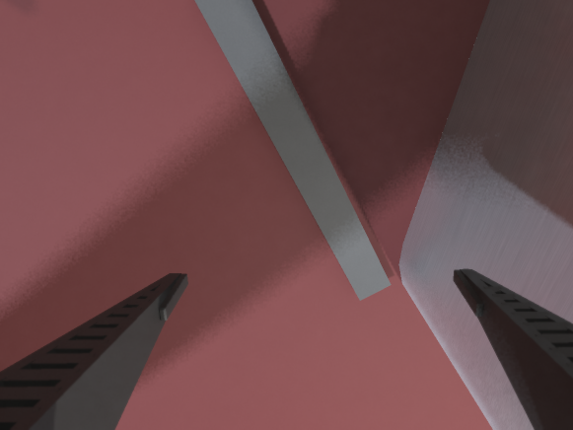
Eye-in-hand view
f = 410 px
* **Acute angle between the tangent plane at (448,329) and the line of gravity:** 0°
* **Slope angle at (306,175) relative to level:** 0°
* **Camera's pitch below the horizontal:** 62°
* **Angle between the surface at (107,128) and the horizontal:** 0°
